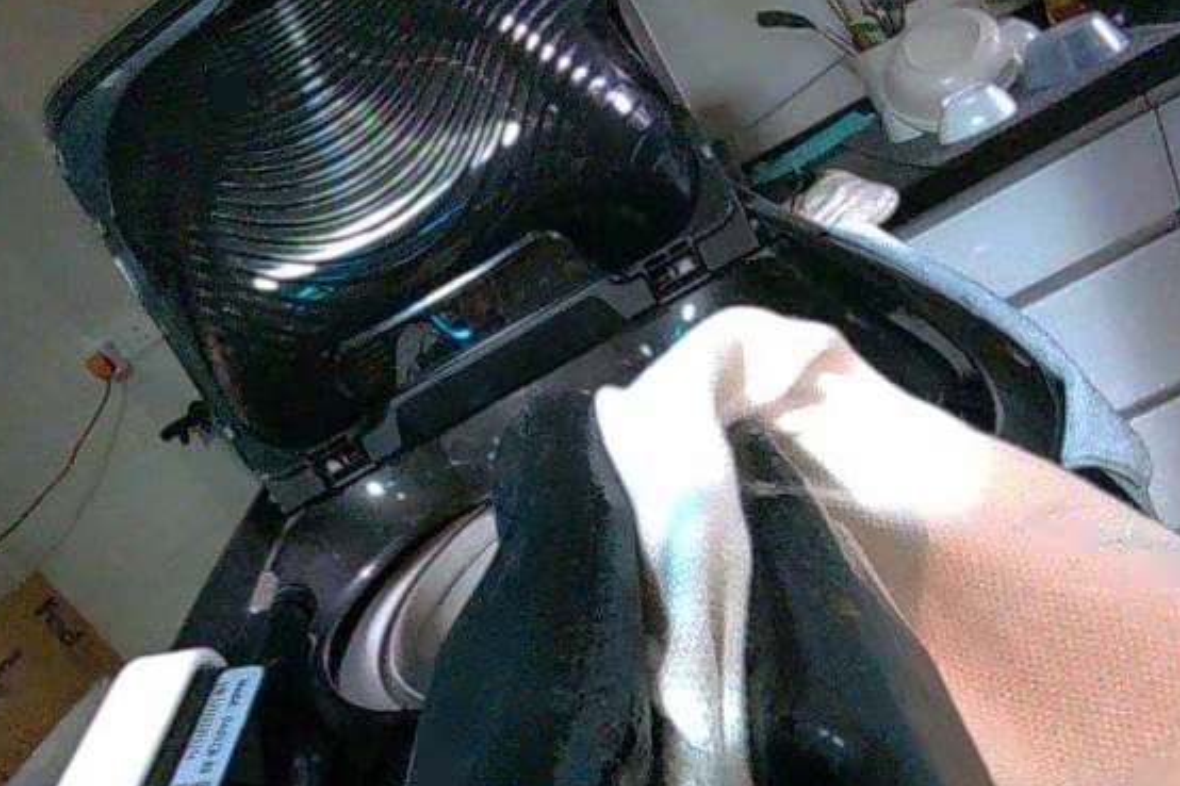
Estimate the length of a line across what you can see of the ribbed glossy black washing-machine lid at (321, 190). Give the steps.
Real size ≈ 45.3 cm
Edges: (141, 294), (618, 21)
Apparent size = √((618 − 141)² + (294 − 21)²) = 550 px
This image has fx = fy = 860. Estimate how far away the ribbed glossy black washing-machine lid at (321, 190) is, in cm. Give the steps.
Distance = focal length × real size / apparent size = 860 × 45.3 / 550 = 70.8 cm
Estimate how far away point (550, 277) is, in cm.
72.7
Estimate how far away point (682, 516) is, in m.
0.07
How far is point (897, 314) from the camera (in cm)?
49.9
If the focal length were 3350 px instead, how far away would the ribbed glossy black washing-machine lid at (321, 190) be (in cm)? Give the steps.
Distance = focal length × real size / apparent size = 3350 × 45.3 / 550 = 275.9 cm
